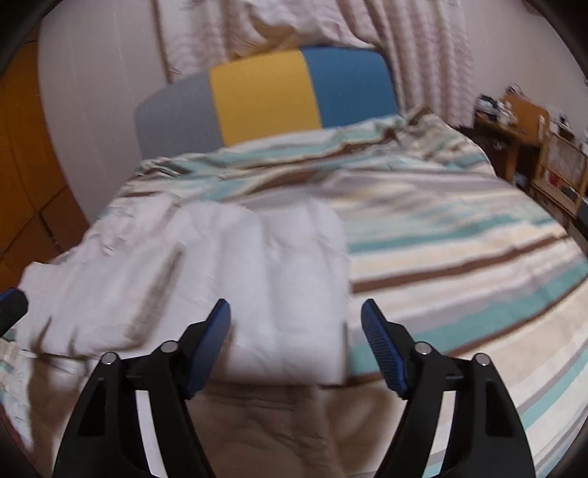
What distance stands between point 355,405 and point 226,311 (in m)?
0.105

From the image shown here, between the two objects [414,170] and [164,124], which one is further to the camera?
[164,124]

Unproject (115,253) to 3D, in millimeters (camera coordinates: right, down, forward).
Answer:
(-263, 12, 255)

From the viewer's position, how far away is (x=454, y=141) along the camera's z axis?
0.532 metres

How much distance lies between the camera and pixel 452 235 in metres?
0.224

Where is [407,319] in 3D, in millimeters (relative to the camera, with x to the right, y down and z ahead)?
(94, 61, 165)

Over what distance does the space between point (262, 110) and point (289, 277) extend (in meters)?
0.783

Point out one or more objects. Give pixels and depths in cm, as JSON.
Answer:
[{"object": "shirt", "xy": [257, 279], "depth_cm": 17.4}]

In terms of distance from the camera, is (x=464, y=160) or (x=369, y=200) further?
(x=464, y=160)

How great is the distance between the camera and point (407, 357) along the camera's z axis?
6.9 centimetres

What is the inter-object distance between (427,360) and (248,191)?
0.364m

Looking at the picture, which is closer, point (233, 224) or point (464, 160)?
point (233, 224)

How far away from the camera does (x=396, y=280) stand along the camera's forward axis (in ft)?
0.649

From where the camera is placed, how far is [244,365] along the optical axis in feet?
0.417

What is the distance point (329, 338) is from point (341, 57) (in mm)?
1010

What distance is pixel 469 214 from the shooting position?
0.730 feet

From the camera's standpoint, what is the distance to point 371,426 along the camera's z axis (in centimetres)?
10.5

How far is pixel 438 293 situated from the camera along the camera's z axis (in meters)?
0.175
